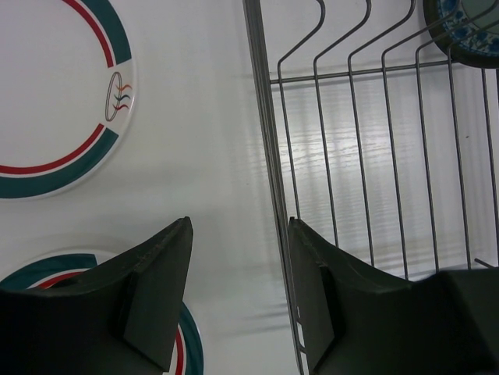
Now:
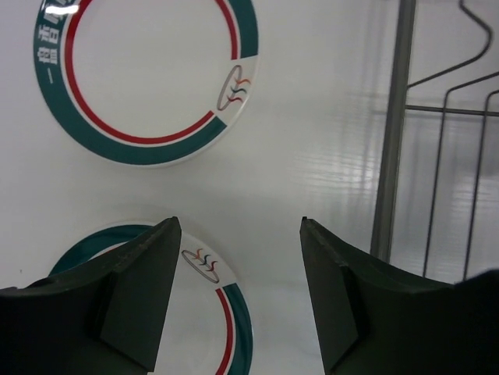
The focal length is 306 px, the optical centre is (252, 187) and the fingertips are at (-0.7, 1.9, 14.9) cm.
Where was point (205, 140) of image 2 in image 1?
[100, 154]
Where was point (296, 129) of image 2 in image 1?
[191, 123]
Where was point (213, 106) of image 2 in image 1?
[101, 118]
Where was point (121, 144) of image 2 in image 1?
[12, 178]
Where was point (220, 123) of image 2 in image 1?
[112, 134]
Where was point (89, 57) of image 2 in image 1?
out of view
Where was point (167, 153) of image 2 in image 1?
[65, 176]
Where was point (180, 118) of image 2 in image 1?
[68, 138]
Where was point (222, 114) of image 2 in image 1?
[112, 124]
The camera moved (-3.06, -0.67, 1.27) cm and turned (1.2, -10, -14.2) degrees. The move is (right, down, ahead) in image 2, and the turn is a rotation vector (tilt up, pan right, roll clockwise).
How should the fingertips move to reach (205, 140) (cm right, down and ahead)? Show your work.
Same point in image 1: (100, 154)
Lens distortion: small
Without the rotation = (100, 154) rotated by (-1.2, 10, 14.2) degrees = (173, 135)
Disparity in x = 173 - 205 = -32 px
Pixels from centre = 173 - 252 = -79 px
Depth = (focal length * move right - pixels from centre * move ahead) / disparity = (306 * (-3.06) - (-79) * 1.27) / (-32) = (-936.36 - (-100.33)) / (-32) = -836.03 / (-32) = 26.1 cm
Right of the camera = (x - centre x) * depth / focal length = (205 - 252) * 26.1 / 306 = -4.0 cm
Down from the camera = (y - centre y) * depth / focal length = (140 - 187) * 26.1 / 306 = -4.0 cm
Offset = (right, down, depth) - fingertips = (-4.0, -4.0, 26.1) - (-0.7, 1.9, 14.9) = (-3.3, -5.9, 11.2) cm
Is that point where the fingertips would close? no
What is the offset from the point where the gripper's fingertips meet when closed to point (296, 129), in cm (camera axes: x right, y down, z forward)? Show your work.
Same point in image 1: (191, 123)
Lens distortion: small
Without the rotation = (191, 123) rotated by (-1.2, 10, 14.2) degrees = (261, 124)
Disparity in x = 261 - 296 = -35 px
Pixels from centre = 261 - 252 = 9 px
Depth = (focal length * move right - pixels from centre * move ahead) / disparity = (306 * (-3.06) - 9 * 1.27) / (-35) = (-936.36 - 11.43) / (-35) = -947.79 / (-35) = 27.1 cm
Right of the camera = (x - centre x) * depth / focal length = (296 - 252) * 27.1 / 306 = 3.9 cm
Down from the camera = (y - centre y) * depth / focal length = (129 - 187) * 27.1 / 306 = -5.1 cm
Offset = (right, down, depth) - fingertips = (3.9, -5.1, 27.1) - (-0.7, 1.9, 14.9) = (4.6, -7.0, 12.2) cm
Is that point where the fingertips would close? no
